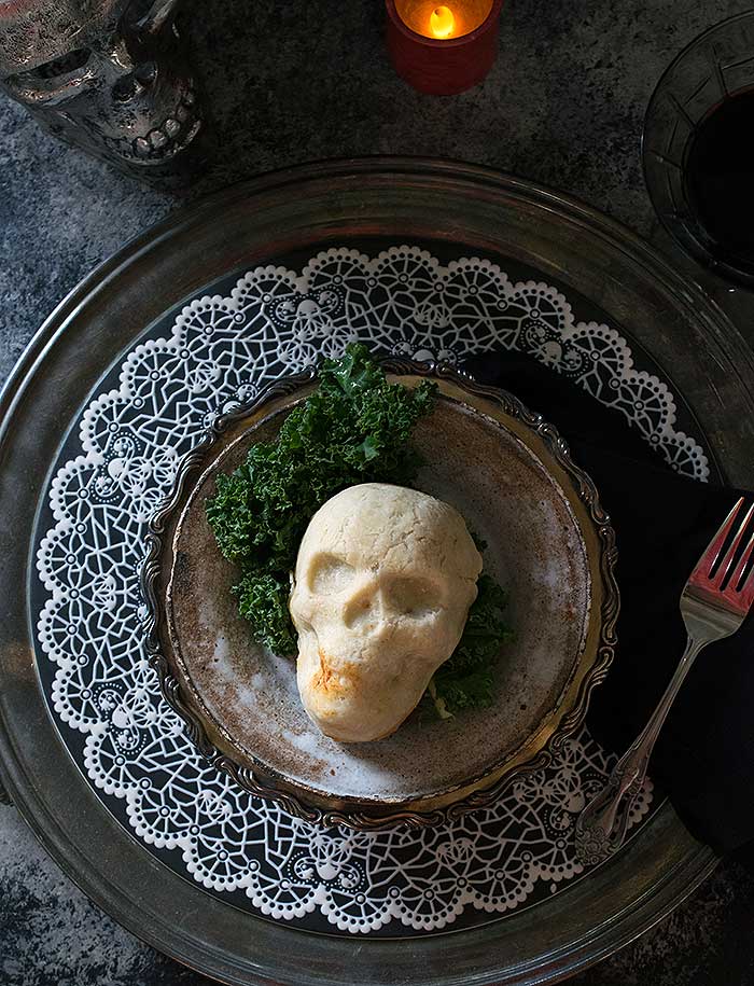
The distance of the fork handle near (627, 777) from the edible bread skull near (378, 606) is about 153 millimeters.
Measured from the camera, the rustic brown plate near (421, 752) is 713 millimeters away.
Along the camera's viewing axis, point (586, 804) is 749 millimeters out.
